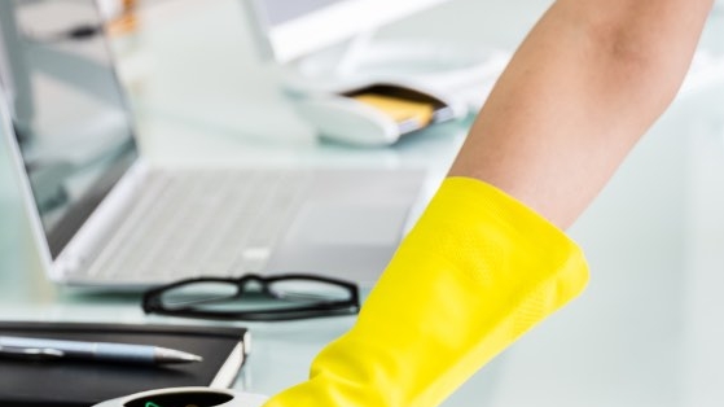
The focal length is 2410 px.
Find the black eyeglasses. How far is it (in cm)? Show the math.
Position in the image: (255, 297)
Endpoints: (144, 302), (356, 297)
Span in the image = sqrt((356 - 144)**2 + (302 - 297)**2) = 212 px
Physical span ~ 12.8 cm
Distance from the camera = focal length * physical span / span in the image = 2410 * 12.8 / 212 = 145.5 cm
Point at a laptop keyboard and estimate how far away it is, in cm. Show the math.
Position in the image: (201, 223)
Endpoints: (92, 265), (310, 183)
Span in the image = sqrt((310 - 92)**2 + (265 - 183)**2) = 233 px
Physical span ~ 15.5 cm
Distance from the camera = focal length * physical span / span in the image = 2410 * 15.5 / 233 = 160.3 cm
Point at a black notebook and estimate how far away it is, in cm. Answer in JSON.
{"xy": [18, 385], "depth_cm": 125.9}
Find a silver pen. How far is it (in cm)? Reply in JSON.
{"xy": [78, 350], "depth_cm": 128.8}
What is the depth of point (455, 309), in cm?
115.6
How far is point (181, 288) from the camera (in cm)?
148.2
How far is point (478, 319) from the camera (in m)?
1.160
